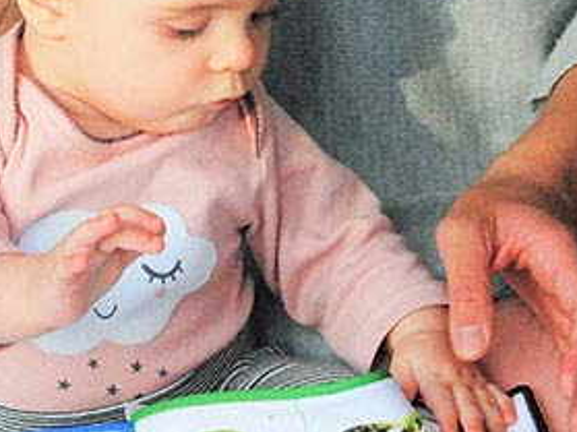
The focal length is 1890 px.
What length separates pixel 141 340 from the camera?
1.13 meters

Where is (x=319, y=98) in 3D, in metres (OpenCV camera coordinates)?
(0.02, -0.08, 1.32)

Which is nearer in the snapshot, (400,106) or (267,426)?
(267,426)

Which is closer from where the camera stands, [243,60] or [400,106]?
[243,60]

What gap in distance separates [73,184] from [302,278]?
174 millimetres

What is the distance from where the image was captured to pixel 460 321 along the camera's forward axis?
104cm

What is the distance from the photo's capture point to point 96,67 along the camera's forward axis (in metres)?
1.07

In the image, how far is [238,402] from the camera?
1.09 metres

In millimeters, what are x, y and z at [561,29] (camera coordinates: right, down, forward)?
(191, -130, 1343)

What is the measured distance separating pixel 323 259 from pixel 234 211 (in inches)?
2.9

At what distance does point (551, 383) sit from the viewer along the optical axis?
3.72ft

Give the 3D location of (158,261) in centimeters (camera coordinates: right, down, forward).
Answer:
(-8, 3, 111)

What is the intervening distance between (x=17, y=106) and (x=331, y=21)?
277 mm

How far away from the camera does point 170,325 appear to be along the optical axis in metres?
1.14

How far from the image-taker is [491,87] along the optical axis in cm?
132

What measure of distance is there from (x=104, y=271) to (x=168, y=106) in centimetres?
13

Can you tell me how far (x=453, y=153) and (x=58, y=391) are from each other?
355mm

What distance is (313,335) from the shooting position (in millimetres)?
1257

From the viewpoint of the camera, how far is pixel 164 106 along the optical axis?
108cm

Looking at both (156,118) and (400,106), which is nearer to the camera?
(156,118)

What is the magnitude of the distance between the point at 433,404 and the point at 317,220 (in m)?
0.15
